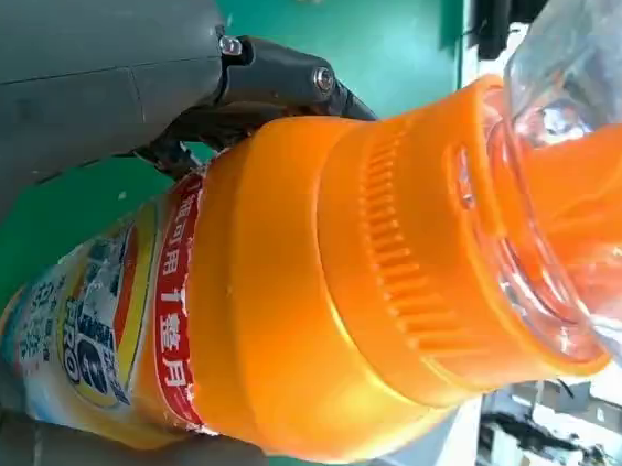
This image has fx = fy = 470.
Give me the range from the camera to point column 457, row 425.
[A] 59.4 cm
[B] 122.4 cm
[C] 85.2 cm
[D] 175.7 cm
[D] 175.7 cm
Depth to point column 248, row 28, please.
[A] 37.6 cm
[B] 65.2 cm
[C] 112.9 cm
[A] 37.6 cm
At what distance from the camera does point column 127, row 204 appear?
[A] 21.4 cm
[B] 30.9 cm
[B] 30.9 cm
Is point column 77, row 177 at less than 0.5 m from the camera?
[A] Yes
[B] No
[A] Yes
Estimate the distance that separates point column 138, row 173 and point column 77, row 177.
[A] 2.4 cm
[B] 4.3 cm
[B] 4.3 cm
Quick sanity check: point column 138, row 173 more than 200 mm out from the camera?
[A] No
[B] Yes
[B] Yes
